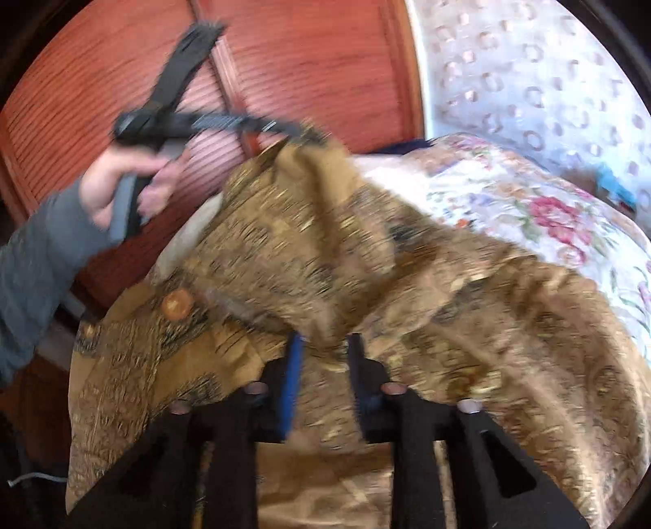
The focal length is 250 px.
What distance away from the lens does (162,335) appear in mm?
170

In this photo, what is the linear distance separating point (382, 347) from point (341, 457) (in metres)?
0.06

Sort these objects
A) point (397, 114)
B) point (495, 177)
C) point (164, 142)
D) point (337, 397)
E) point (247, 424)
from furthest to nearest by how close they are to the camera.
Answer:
point (397, 114) → point (495, 177) → point (164, 142) → point (337, 397) → point (247, 424)

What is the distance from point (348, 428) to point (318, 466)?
0.082 ft

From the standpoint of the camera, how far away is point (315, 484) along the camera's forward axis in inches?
3.57

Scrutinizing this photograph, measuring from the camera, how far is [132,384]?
0.14 m

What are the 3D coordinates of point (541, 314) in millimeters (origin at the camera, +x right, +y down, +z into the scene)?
(127, 23, 108)

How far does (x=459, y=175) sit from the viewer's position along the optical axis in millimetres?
659

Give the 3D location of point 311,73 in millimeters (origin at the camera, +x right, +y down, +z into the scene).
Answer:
(-40, -597, 574)

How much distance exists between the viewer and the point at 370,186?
19.3 centimetres

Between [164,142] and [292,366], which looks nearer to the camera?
[292,366]

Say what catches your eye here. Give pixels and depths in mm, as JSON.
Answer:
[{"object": "garment", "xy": [407, 285], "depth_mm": 146}, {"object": "large amber button", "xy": [177, 303], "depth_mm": 184}]

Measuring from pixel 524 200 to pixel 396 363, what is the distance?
77.1 cm

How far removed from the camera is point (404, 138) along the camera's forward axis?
3.029 ft

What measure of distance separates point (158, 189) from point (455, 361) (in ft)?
0.84

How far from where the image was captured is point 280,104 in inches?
23.15

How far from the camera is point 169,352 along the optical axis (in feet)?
0.52
